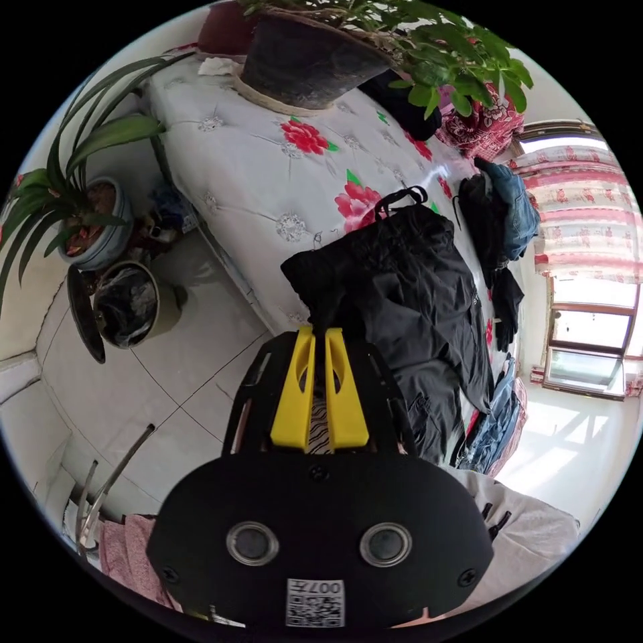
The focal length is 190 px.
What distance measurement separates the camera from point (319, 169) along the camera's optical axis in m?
0.190

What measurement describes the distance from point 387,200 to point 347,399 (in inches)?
11.95

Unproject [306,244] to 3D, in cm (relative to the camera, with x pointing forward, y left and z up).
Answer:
(18.8, 1.7, 8.7)

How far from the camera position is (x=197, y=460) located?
75.0cm

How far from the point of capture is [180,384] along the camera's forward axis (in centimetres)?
73.4

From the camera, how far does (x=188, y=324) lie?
752 millimetres

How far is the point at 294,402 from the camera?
0.241 feet

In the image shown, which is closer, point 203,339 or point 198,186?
point 198,186

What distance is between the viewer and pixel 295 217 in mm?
180

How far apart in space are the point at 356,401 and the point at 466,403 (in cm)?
65.0

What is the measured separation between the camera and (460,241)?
0.391 metres

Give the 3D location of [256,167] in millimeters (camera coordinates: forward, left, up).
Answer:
(155, 72, 173)

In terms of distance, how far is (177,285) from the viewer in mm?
709

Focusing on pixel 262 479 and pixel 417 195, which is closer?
pixel 262 479

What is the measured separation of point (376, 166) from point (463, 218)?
0.376 metres

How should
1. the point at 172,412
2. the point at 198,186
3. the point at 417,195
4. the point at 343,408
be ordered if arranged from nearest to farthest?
the point at 343,408, the point at 198,186, the point at 417,195, the point at 172,412

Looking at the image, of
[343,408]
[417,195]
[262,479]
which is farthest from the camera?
[417,195]

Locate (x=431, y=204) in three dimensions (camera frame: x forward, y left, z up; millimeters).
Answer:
(315, -233, 260)

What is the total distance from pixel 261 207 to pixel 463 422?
31.33 inches

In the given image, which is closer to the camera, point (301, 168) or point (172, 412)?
point (301, 168)

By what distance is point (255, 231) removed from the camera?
0.565 feet

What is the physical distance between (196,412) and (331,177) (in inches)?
42.01

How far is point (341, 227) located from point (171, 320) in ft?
2.381
